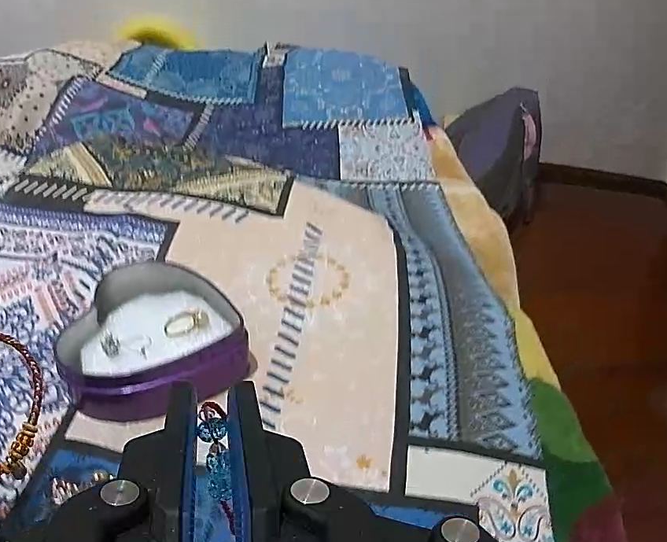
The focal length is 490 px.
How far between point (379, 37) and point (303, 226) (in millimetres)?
1224

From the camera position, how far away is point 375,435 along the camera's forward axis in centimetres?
22.2

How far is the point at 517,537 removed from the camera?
186 mm

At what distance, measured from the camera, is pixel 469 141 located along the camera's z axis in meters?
1.394

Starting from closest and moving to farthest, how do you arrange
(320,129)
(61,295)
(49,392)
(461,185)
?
(49,392), (61,295), (461,185), (320,129)

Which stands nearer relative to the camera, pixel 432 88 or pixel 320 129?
pixel 320 129

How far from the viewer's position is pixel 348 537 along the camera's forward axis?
6.9 centimetres

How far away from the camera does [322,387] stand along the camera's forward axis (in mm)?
245

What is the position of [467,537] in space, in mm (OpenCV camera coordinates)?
(25, 42, 69)

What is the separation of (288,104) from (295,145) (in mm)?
101

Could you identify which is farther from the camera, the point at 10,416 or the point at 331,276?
the point at 331,276

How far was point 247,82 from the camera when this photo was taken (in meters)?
0.766

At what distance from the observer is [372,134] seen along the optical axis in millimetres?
665

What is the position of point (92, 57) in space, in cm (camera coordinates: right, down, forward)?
(-38.5, -36.8, 68.8)

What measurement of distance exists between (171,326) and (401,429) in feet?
0.445

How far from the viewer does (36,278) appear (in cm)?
29.1

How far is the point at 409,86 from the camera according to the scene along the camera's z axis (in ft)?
2.373

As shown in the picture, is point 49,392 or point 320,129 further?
point 320,129

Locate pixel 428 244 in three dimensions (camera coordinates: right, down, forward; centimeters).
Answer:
(8.3, -2.3, 41.9)

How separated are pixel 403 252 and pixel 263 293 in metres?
0.112

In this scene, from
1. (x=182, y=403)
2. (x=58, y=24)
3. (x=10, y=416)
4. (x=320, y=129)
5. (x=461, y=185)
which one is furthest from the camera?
(x=58, y=24)

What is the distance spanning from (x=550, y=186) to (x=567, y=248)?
38.4cm

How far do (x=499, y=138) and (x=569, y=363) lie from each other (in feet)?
2.115
